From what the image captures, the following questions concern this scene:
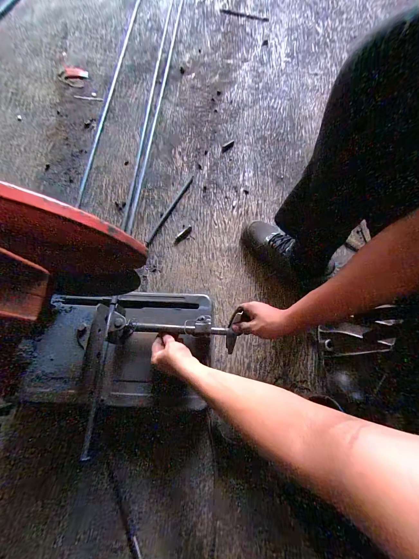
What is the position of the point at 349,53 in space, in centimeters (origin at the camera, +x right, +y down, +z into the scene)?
(61.6, -99.8, 100.2)

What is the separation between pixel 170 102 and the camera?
2.885 feet

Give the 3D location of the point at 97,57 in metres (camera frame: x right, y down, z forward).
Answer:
(-0.489, -0.968, 0.992)

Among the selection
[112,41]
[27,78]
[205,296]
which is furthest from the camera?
[112,41]

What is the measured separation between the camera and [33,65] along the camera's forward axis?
946 mm

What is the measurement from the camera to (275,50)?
100.6cm

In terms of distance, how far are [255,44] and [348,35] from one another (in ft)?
1.428

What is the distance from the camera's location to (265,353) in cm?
58.5

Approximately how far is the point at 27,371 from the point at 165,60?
4.244ft

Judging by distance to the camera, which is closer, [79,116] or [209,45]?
[79,116]

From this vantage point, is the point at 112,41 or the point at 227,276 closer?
the point at 227,276

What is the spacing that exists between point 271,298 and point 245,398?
36.2 cm

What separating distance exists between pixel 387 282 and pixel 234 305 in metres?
0.360

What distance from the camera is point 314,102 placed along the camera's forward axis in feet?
2.945

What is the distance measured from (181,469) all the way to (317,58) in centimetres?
152.2

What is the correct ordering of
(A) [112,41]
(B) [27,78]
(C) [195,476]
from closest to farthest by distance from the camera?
(C) [195,476] < (B) [27,78] < (A) [112,41]

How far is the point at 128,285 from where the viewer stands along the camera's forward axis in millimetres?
556

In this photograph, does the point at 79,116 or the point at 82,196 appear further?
the point at 79,116

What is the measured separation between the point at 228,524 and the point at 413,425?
36.2 centimetres

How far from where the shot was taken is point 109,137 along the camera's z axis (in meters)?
0.824

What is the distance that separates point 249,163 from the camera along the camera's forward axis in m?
0.780

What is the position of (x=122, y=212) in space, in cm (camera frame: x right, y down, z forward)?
(-27.2, -21.1, 70.9)

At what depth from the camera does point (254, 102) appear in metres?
0.884
